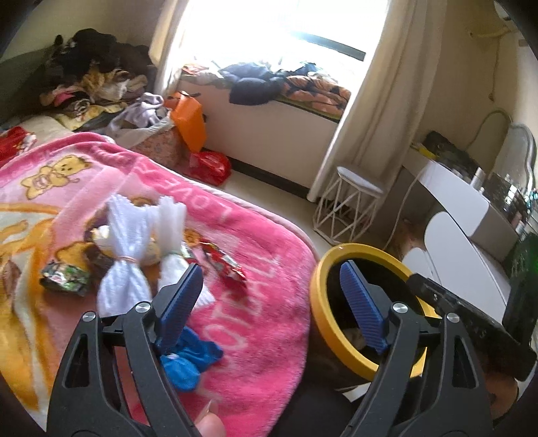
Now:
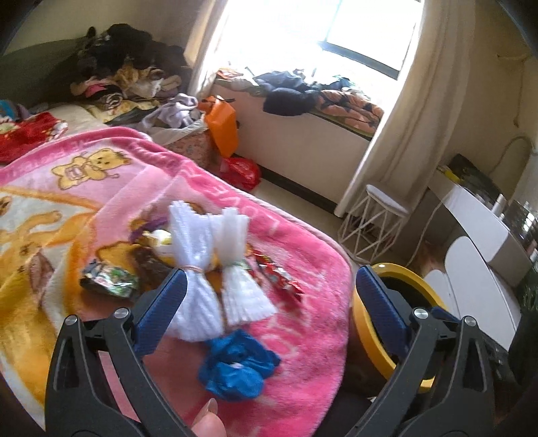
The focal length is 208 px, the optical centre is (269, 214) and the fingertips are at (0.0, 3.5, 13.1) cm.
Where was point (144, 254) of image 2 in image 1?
[94, 251]
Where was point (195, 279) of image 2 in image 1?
[128, 269]
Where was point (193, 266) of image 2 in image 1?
[128, 256]
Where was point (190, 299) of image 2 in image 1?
[120, 288]
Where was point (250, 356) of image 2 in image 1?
[186, 347]
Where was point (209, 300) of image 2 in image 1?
[139, 289]
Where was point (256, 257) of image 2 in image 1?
[202, 246]
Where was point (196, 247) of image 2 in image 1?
[131, 238]
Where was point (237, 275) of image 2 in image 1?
[173, 263]
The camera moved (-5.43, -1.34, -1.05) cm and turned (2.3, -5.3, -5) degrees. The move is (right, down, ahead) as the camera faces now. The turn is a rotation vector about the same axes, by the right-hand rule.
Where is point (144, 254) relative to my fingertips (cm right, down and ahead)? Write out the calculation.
Match in image 1: (94, 251)
Lens distortion: too large to triangulate
Depth by eye ≈ 22.1 cm
Right of the camera ≈ -15.4 cm
Down from the camera ≈ 5.0 cm
From the fingertips = (right, down, depth) − fingertips = (-15.4, 5.0, 22.1) − (0.0, 3.5, 13.1) = (-15.4, 1.5, 9.0) cm
Would the fingertips close on that exact spot? no
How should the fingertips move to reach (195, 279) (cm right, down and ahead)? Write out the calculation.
Match in image 1: (128, 269)
Lens distortion: too large to triangulate
Depth by eye ≈ 18.1 cm
Right of the camera ≈ -6.9 cm
Down from the camera ≈ 6.2 cm
From the fingertips = (right, down, depth) − fingertips = (-6.9, 6.2, 18.1) − (0.0, 3.5, 13.1) = (-6.9, 2.7, 5.0) cm
Would the fingertips close on that exact spot? no
